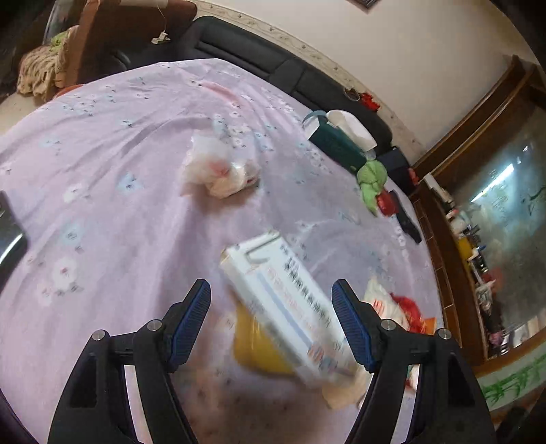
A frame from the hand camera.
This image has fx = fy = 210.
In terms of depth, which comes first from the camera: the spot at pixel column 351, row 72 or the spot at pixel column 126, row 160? The spot at pixel column 126, row 160.
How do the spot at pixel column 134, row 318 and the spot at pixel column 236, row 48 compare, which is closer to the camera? The spot at pixel column 134, row 318.
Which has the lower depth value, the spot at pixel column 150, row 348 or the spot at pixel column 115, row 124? The spot at pixel column 150, row 348.
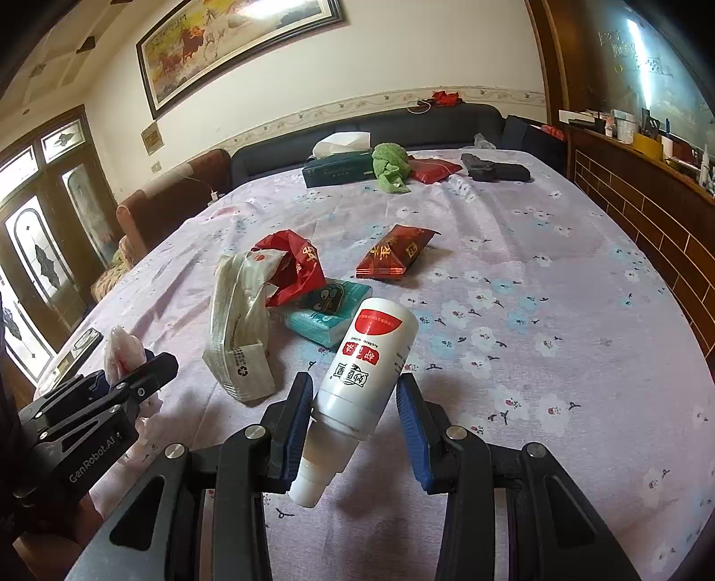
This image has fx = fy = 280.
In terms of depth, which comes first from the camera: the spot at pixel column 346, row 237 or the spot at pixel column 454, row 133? The spot at pixel column 346, row 237.
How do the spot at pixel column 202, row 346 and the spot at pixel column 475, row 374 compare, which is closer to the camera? The spot at pixel column 475, row 374.
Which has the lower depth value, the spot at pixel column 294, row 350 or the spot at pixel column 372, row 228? The spot at pixel column 294, row 350.
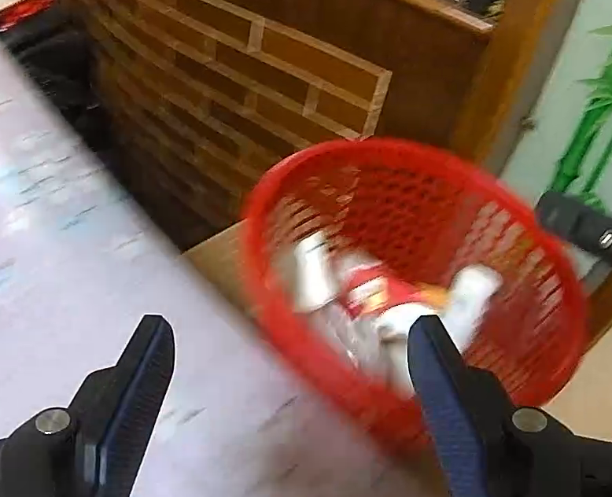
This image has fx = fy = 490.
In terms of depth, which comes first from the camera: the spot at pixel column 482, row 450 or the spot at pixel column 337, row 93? The spot at pixel column 482, row 450.
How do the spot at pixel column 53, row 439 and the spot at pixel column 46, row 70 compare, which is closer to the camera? The spot at pixel column 53, row 439.
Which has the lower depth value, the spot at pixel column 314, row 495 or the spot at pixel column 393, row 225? The spot at pixel column 314, row 495.
